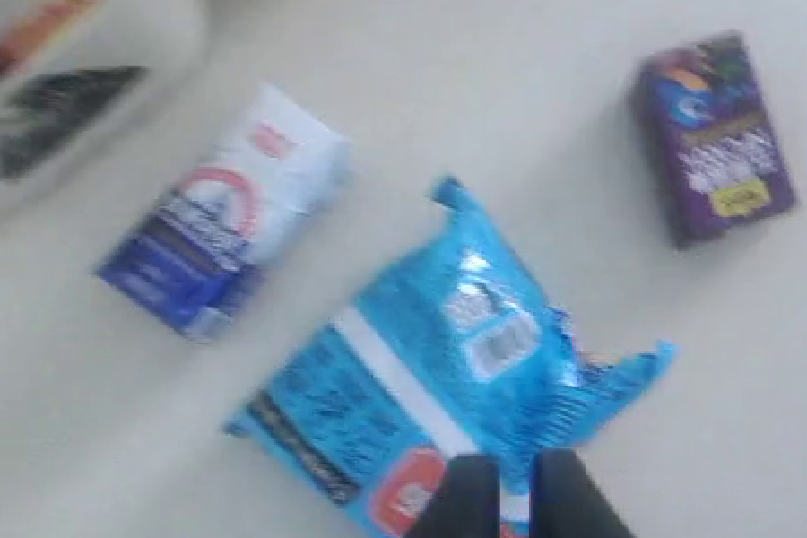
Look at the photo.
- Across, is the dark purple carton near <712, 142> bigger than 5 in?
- Nope
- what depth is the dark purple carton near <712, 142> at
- 37.5 cm
